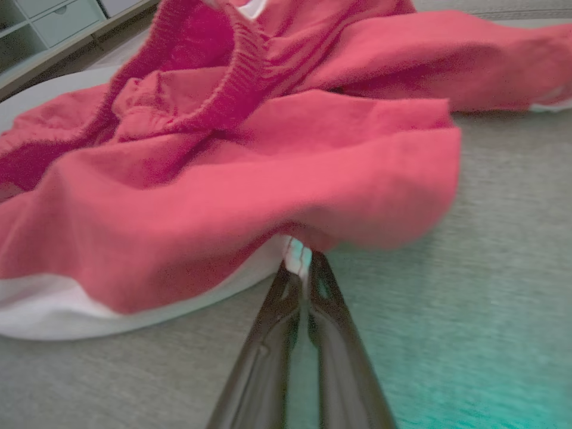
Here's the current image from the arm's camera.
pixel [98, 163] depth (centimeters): 11.7
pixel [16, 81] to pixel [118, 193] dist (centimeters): 212.5
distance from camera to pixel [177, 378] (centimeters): 9.4
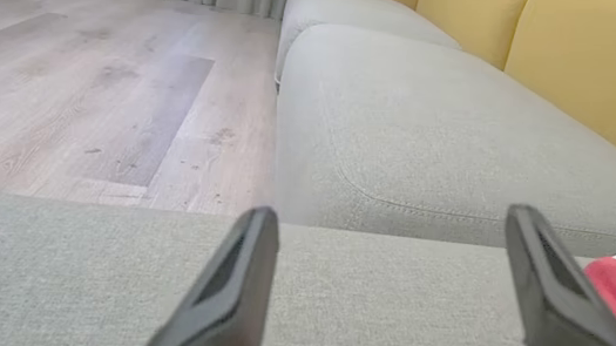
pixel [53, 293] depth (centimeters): 29.9
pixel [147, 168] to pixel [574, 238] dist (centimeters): 97.3
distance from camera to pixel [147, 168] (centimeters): 133.0
